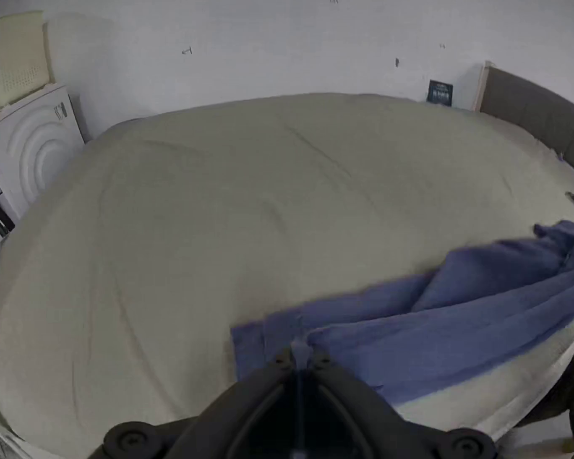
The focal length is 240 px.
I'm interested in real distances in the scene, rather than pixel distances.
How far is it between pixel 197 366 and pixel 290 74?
1.128m

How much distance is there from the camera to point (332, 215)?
29.3cm

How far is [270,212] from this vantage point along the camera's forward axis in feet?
0.996

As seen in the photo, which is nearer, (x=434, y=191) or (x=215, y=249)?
(x=215, y=249)

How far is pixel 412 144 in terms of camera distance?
18.54 inches

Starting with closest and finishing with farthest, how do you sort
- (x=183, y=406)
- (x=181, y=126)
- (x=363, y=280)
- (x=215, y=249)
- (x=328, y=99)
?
(x=183, y=406), (x=363, y=280), (x=215, y=249), (x=181, y=126), (x=328, y=99)

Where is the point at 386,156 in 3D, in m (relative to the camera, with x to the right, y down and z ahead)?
(0.187, -0.143, 0.417)

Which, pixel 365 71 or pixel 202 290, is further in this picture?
pixel 365 71

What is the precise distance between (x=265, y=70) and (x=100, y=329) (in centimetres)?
109.6

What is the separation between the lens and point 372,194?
0.325 metres

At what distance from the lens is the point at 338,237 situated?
0.265m

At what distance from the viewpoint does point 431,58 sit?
88.8 centimetres

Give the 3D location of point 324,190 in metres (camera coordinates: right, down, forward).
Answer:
(0.052, -0.056, 0.334)

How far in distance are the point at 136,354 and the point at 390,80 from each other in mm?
1352

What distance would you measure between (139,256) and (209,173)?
19.0cm

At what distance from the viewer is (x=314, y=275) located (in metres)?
0.230

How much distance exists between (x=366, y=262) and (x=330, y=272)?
4.2 centimetres

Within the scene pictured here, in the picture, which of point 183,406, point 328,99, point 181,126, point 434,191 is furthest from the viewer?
point 328,99

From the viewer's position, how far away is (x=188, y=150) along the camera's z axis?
482 mm

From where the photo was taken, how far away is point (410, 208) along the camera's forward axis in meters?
0.301

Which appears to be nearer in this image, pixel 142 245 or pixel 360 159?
pixel 142 245

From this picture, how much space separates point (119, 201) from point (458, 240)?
0.531m

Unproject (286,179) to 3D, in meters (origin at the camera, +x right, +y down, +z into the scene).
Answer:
(-0.001, -0.076, 0.359)
